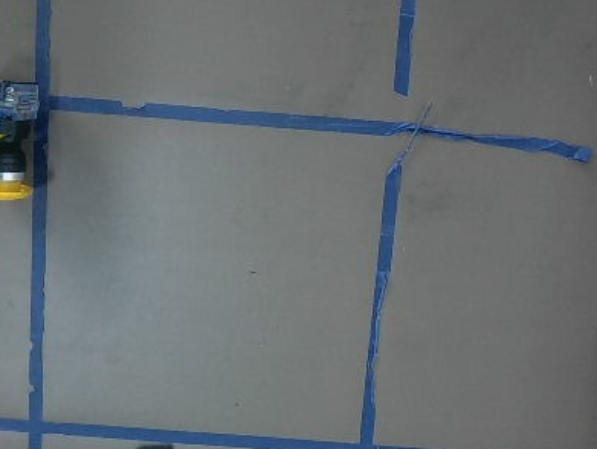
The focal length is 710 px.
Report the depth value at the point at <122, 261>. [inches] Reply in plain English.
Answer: From the lens, the point at <122, 261> is about 20 inches away.
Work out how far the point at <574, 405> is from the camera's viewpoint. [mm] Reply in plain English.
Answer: Along the camera's viewing axis, the point at <574, 405> is 513 millimetres out.
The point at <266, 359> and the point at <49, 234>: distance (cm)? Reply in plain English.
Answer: A straight line from the point at <266, 359> to the point at <49, 234> would be 18 centimetres long.
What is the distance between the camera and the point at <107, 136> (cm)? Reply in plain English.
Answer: The point at <107, 136> sits 49 centimetres from the camera.
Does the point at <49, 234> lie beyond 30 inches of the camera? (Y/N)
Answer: N
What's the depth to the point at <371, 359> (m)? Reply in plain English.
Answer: The point at <371, 359> is at a depth of 0.51 metres.
